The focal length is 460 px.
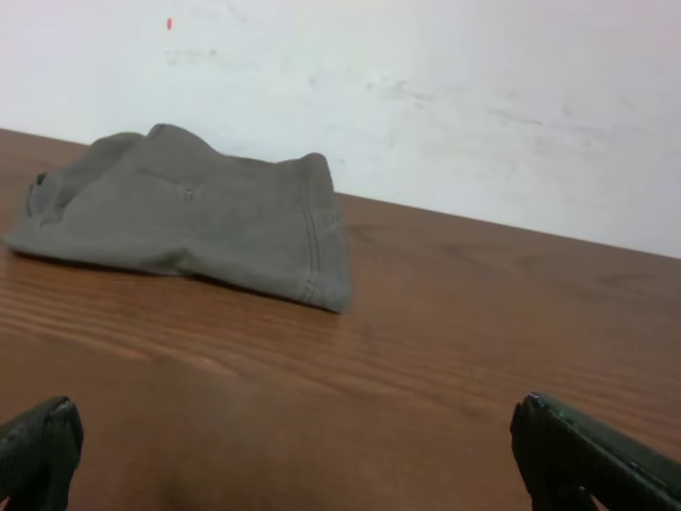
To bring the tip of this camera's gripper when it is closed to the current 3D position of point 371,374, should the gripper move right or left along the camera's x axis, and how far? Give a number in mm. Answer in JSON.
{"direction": "right", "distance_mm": 32}

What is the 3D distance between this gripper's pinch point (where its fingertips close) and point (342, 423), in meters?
0.22

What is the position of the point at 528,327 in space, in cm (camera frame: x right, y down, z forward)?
(17.5, 6.7, 44.8)

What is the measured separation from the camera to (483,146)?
58.0cm

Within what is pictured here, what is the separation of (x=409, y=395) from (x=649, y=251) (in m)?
0.50

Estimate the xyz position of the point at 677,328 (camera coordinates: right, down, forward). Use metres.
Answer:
(0.350, 0.077, 0.511)

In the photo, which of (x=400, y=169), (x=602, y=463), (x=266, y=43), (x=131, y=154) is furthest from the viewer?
(x=400, y=169)

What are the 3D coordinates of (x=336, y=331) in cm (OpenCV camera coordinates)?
(-0.4, 6.2, 37.9)

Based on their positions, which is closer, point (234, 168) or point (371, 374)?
point (371, 374)

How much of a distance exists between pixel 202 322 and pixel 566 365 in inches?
12.22

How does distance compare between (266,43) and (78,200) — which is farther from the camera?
(266,43)

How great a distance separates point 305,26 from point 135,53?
7.92 inches

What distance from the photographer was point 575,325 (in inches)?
18.49

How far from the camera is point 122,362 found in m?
0.30

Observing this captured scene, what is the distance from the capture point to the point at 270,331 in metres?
0.36

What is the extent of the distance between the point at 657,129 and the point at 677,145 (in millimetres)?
34

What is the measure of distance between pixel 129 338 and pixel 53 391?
0.06m

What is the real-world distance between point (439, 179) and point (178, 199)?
1.081 feet

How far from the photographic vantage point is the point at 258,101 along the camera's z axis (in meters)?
0.55

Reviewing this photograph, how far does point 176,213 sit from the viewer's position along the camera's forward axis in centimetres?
42.0

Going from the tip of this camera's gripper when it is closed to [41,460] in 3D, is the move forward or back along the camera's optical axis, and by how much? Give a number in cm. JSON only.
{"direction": "back", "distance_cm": 1.8}

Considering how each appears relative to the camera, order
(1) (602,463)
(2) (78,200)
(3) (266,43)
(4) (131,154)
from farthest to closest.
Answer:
(3) (266,43), (4) (131,154), (2) (78,200), (1) (602,463)

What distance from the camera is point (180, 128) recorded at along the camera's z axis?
21.20 inches

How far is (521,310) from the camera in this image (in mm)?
472

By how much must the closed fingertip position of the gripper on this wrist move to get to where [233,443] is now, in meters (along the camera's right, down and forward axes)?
(-0.055, 0.079, 0.175)

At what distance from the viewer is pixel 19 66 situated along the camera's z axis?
1.705ft

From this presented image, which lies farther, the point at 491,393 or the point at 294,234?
the point at 294,234
